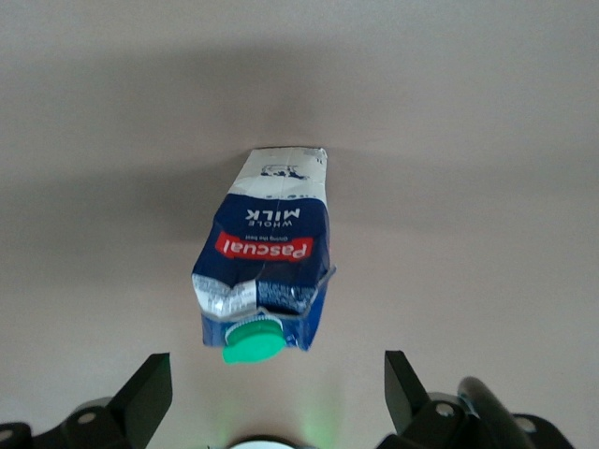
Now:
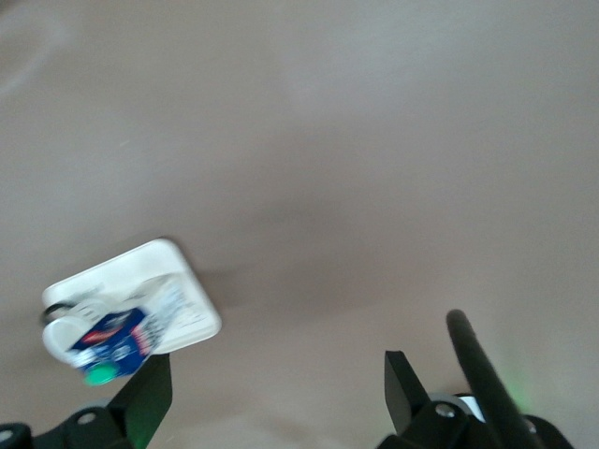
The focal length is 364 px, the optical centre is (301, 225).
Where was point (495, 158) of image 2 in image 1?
[384, 188]
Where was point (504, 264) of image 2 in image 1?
[354, 319]
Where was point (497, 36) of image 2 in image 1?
out of view
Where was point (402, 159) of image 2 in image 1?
[252, 146]
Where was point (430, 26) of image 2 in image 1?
out of view
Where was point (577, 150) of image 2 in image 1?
[488, 211]
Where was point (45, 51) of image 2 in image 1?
out of view
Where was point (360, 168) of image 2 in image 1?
[183, 140]
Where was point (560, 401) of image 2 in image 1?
out of view
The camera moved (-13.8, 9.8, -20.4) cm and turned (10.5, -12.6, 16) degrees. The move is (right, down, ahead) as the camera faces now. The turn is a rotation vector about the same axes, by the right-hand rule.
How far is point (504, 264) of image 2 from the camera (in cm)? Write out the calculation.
Match in image 1: (354, 319)
Lens distortion: small
Without the rotation = (354, 319) rotated by (-10.5, 12.6, -16) degrees = (484, 370)
Shift in y = 370 - 264 = 106 px
Pixels from centre = 370 - 225 = 145 px
Depth = (focal length * move down - pixels from centre * move ahead) / shift = (364 * 9.8 - 145 * (-20.4)) / 106 = (3567.2 - (-2958)) / 106 = 6525.2 / 106 = 61.6 cm
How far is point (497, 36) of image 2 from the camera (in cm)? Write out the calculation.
Match in image 1: out of view, so can't triangulate
Depth ≈ 49.5 cm
